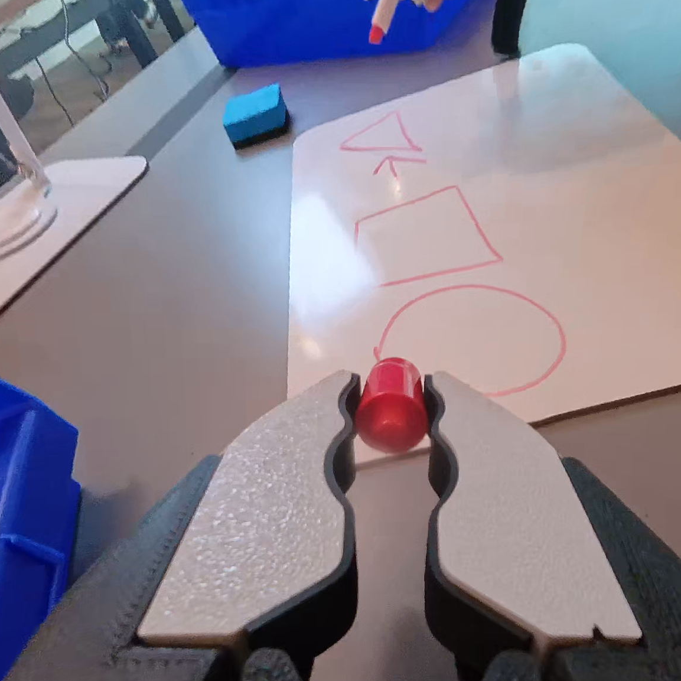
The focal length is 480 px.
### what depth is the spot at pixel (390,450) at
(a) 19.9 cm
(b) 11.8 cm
(b) 11.8 cm

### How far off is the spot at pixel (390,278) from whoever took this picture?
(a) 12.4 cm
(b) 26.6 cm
(b) 26.6 cm

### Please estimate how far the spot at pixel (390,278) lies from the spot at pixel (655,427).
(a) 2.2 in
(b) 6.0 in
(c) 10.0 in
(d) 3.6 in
(b) 6.0 in

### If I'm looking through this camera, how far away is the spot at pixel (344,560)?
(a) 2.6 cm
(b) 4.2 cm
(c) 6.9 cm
(c) 6.9 cm

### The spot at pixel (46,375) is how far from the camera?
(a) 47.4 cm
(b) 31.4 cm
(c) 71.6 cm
(b) 31.4 cm

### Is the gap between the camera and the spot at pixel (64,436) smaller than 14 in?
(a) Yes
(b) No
(a) Yes

